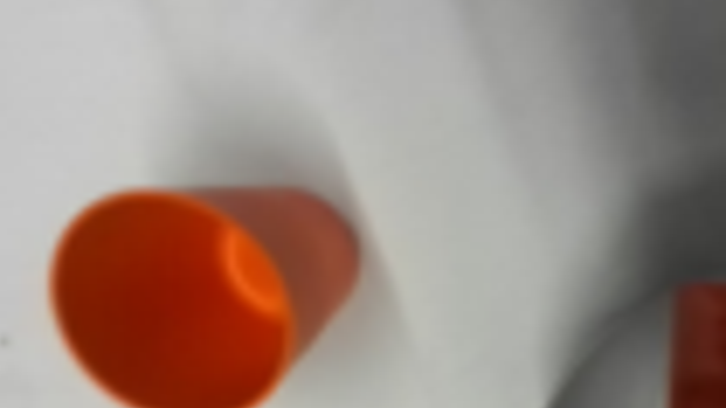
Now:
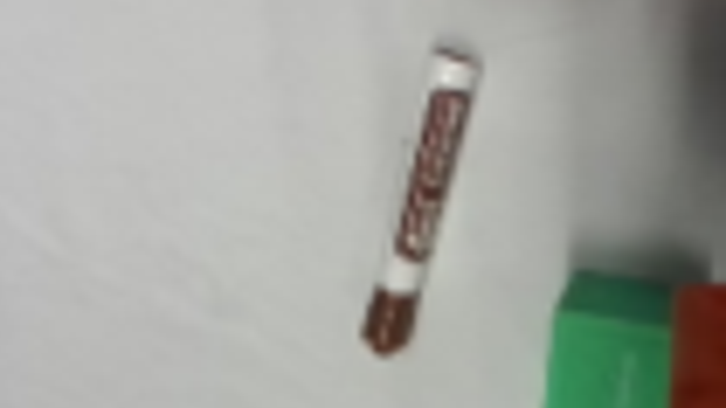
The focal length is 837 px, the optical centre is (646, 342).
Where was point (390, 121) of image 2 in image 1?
out of view
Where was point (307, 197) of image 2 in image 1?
out of view
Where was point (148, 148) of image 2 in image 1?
out of view
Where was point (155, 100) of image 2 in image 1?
out of view
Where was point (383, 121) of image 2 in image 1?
out of view
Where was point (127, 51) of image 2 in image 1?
out of view
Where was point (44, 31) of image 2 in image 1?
out of view
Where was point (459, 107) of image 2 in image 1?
out of view
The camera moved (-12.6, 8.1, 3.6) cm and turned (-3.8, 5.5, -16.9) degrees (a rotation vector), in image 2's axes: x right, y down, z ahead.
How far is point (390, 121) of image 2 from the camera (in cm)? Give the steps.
In image 1: out of view, so can't triangulate
Depth by eye ≈ 32.4 cm
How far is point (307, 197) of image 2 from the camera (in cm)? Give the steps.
In image 1: out of view, so can't triangulate
Depth by eye ≈ 33.6 cm
